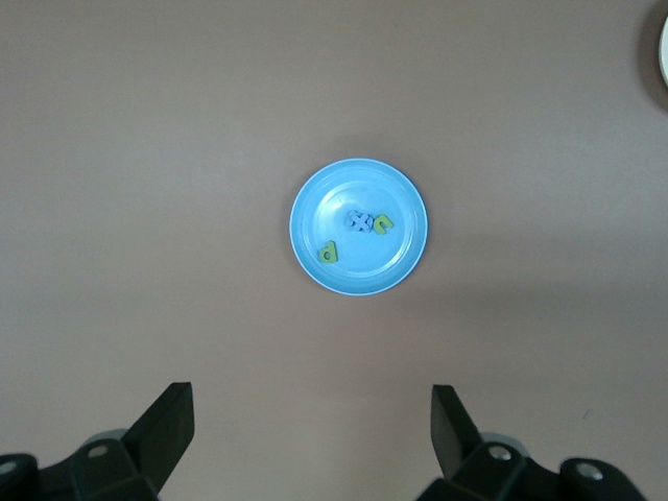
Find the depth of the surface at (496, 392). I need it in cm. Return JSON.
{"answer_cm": 63.0}

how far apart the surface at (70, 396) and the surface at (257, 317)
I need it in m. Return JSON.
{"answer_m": 0.353}

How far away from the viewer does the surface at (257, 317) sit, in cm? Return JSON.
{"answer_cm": 63.7}

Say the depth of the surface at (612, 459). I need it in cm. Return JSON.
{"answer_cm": 63.3}

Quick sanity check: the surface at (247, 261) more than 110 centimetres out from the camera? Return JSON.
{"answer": false}

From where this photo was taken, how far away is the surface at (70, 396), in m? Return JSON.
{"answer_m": 0.674}

